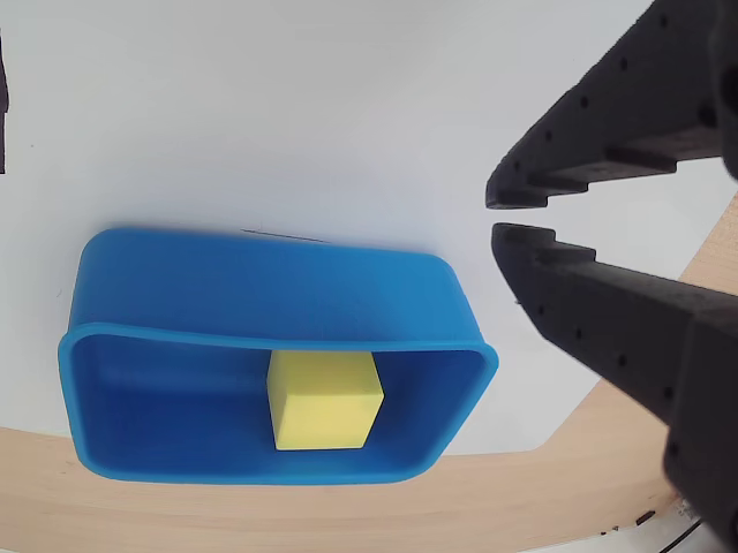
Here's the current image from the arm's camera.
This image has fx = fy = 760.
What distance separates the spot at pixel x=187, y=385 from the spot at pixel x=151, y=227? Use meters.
0.10 m.
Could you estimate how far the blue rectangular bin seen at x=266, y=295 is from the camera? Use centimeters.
26 cm.
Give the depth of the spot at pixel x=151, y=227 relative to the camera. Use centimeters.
28 cm.
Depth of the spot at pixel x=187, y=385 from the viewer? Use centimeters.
35 cm.
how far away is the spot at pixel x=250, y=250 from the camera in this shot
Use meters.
0.28 m.
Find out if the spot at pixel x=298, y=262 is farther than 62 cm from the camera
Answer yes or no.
No.
